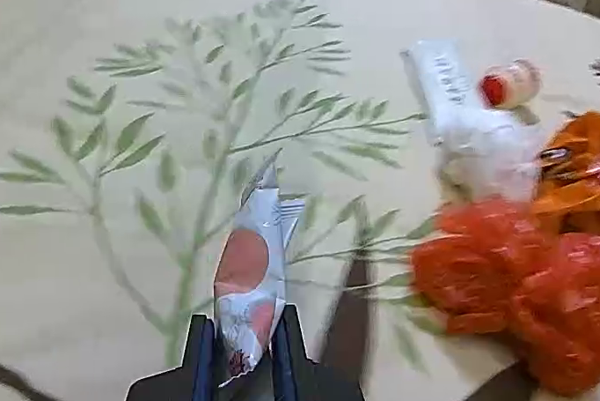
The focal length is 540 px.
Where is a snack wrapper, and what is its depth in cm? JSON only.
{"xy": [252, 259], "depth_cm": 12.3}
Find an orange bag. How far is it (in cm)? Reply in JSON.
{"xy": [589, 188], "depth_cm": 17.7}
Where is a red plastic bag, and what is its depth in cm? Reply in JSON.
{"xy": [574, 311], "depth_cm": 14.2}
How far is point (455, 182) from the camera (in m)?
0.224
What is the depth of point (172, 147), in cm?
22.7
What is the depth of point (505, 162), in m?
0.200
